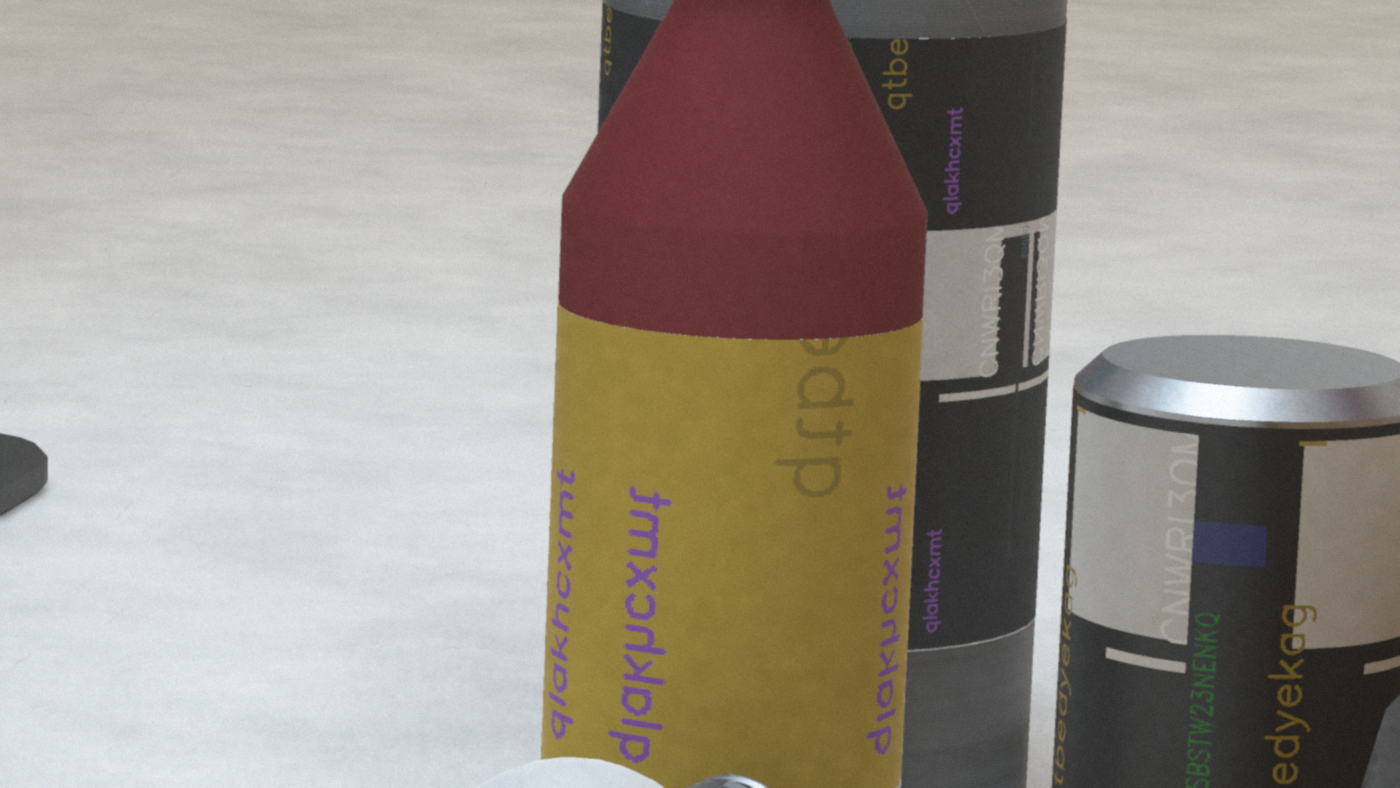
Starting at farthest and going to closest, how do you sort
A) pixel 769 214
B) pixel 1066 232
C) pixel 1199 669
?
pixel 1066 232 → pixel 769 214 → pixel 1199 669

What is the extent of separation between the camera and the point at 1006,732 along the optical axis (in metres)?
1.100

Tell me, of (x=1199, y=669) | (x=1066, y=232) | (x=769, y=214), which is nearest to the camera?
(x=1199, y=669)

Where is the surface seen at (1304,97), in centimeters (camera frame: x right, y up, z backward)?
(23.2, 11.4, -221.9)

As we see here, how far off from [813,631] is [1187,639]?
0.564ft

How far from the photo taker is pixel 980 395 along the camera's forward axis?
107.7cm

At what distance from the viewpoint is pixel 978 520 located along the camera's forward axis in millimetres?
1082

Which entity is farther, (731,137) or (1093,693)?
(731,137)

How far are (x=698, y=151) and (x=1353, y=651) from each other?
7.67 inches

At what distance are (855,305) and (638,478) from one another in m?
0.048

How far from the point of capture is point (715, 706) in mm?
1001

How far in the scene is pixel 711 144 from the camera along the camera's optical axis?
991mm

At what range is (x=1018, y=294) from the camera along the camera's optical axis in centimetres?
108.1

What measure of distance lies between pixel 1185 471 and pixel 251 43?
1.446 metres

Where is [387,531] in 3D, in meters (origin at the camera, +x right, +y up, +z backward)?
(-0.073, -0.032, -1.360)

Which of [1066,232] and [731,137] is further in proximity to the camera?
[1066,232]

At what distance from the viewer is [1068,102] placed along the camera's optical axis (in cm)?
217.7

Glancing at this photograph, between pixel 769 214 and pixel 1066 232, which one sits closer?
pixel 769 214

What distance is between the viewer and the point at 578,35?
91.32 inches

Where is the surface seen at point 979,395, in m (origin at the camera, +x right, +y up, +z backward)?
(0.052, 0.000, -1.077)

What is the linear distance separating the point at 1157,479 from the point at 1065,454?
65.1cm

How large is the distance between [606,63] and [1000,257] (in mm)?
83

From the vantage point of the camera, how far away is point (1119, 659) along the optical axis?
84.5 cm
